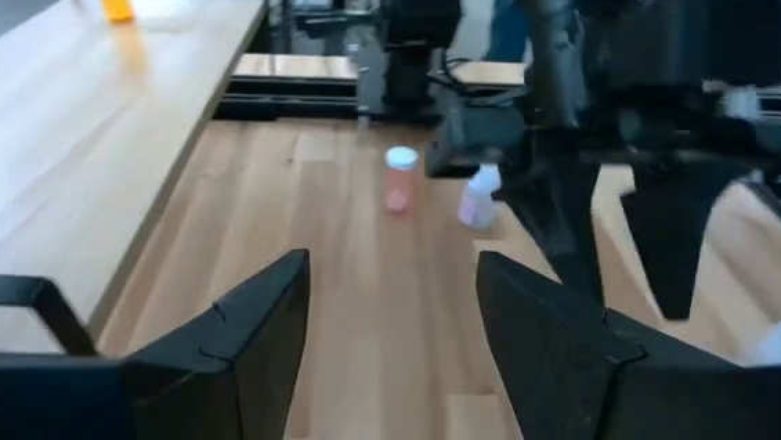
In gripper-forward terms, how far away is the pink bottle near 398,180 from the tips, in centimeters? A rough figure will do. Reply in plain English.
Roughly 29 centimetres.
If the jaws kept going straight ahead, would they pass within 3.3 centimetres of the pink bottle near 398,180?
no
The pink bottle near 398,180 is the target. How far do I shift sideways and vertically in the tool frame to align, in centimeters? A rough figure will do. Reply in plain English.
Move the gripper 2 centimetres to the right and 7 centimetres down.
